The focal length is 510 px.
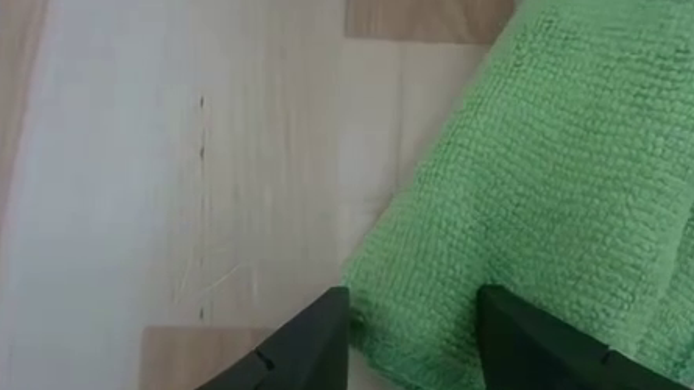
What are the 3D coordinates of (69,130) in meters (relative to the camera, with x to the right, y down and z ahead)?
(-0.065, -0.015, 0.121)

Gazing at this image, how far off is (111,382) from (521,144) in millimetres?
102

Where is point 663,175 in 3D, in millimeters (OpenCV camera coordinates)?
(63, -4, 99)

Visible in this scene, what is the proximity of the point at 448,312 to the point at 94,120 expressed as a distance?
0.093m

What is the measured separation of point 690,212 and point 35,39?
0.158 m

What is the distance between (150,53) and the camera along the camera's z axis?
12.6 cm

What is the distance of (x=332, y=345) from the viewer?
78 mm

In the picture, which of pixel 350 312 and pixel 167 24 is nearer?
pixel 350 312

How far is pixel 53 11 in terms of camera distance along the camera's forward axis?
12.8 cm

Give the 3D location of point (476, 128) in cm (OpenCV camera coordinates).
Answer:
(2.8, -1.4, 11.0)

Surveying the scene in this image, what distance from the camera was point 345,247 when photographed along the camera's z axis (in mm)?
118

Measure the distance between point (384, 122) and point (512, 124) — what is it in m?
0.031

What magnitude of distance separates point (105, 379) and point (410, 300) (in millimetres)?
68

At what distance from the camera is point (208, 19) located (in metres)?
0.129

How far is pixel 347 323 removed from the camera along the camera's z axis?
8.9 centimetres

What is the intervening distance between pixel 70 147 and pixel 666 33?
0.134 metres

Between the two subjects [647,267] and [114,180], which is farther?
[114,180]

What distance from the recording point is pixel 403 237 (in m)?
0.107

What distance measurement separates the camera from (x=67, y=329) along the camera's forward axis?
111mm

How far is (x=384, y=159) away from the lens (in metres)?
0.123
